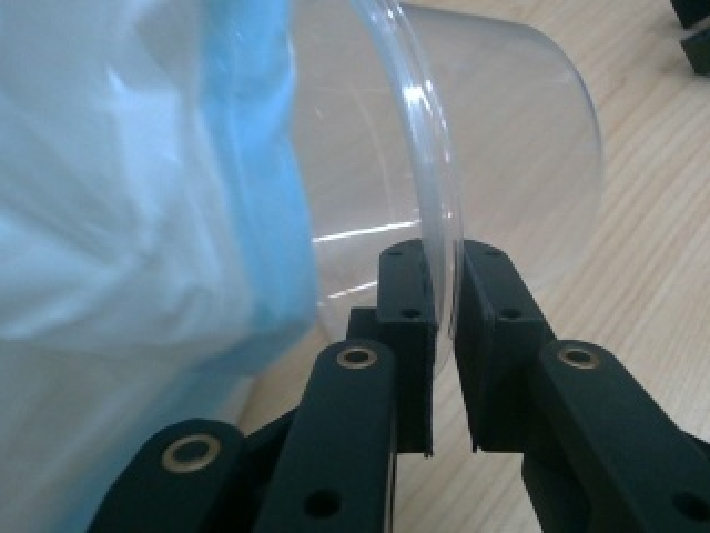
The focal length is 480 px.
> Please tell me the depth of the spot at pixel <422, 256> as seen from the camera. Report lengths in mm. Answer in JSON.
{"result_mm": 101}
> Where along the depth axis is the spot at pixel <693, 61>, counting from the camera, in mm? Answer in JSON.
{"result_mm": 242}
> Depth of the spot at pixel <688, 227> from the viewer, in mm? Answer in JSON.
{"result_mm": 192}
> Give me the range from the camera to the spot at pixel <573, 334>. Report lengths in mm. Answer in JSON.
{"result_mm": 171}
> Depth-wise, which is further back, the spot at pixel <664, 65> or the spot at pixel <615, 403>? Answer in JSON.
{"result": "spot at pixel <664, 65>"}
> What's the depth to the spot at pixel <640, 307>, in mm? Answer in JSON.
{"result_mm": 173}
